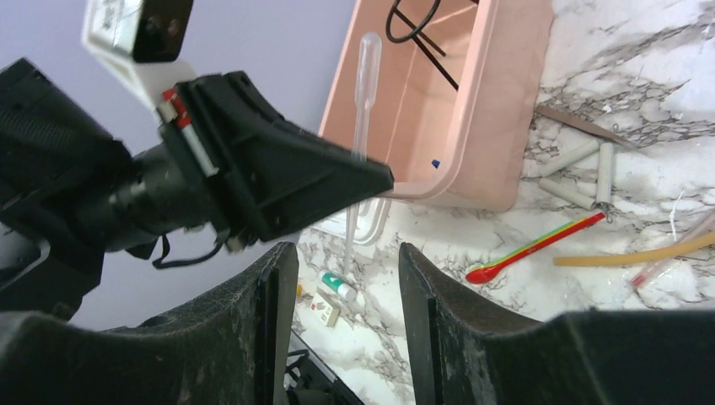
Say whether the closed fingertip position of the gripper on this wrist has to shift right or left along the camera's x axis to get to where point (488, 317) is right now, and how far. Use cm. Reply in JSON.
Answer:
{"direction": "right", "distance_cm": 3.1}

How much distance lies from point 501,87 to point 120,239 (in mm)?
323

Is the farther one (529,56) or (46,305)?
(529,56)

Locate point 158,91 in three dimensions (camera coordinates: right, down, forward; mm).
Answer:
(-106, -60, 191)

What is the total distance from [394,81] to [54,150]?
15.47 inches

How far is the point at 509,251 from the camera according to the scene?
376 millimetres

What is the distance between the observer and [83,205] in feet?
0.747

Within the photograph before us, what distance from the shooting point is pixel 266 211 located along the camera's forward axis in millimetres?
214

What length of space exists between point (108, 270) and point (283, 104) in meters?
0.404

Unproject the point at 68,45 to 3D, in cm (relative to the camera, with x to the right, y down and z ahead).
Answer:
(-40.0, -21.9, 49.8)

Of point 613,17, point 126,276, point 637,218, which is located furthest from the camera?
point 126,276

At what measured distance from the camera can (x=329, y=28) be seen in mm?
715

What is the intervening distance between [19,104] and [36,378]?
219 millimetres

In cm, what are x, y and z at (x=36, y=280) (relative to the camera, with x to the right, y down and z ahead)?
(-19.2, 4.5, 21.6)

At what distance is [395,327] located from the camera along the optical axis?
46.2cm

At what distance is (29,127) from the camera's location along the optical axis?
189 millimetres

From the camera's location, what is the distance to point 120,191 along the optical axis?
220 millimetres

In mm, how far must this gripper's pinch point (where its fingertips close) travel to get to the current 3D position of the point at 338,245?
456

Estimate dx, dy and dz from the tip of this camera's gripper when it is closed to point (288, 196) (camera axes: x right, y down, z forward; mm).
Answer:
(-37, -24, 69)

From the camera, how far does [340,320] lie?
0.546 m

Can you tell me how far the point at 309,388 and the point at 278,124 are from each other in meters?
0.454

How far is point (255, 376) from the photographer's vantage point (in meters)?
0.090

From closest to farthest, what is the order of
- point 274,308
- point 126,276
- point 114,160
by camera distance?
point 274,308
point 114,160
point 126,276

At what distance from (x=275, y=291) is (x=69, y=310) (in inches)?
8.20

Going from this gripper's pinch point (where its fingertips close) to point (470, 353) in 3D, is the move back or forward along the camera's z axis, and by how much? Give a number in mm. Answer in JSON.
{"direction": "back", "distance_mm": 98}

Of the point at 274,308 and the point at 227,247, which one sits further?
the point at 227,247

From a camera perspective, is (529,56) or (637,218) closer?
(637,218)
